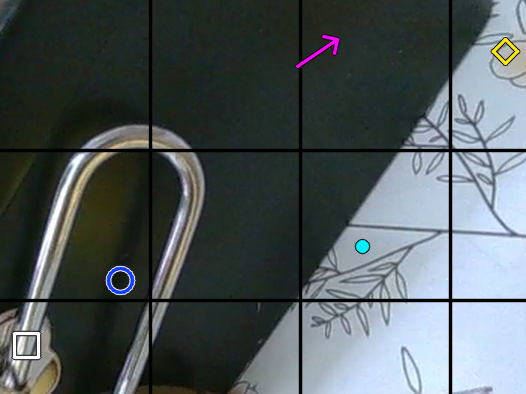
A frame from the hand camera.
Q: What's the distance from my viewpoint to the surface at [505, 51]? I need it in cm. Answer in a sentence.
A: The surface at [505, 51] is at a depth of 13.1 cm.
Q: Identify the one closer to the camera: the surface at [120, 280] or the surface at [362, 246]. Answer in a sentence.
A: Of the two, the surface at [120, 280] and the surface at [362, 246], the one nearest the camera is the surface at [120, 280].
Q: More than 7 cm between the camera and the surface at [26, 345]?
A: Yes
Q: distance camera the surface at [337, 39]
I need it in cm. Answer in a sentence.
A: Measured from the camera, the surface at [337, 39] is 11.5 cm away.
